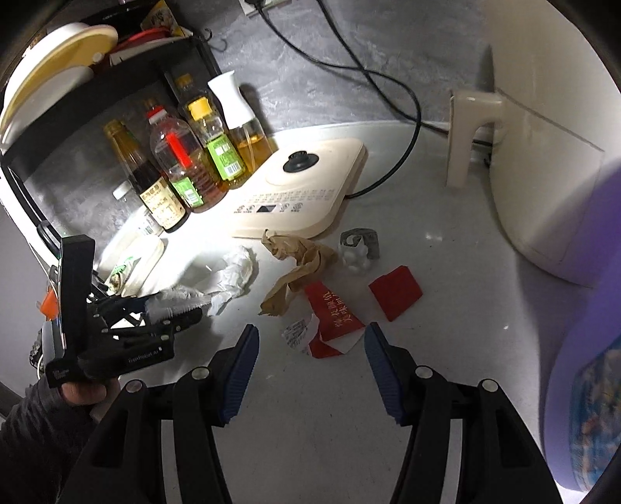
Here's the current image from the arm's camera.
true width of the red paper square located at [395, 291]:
3.4 centimetres
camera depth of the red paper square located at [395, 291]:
17.5 centimetres
